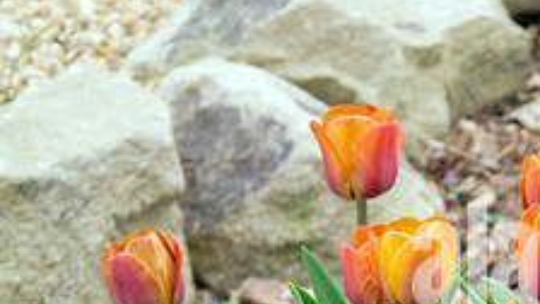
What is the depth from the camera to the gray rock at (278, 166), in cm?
269.7
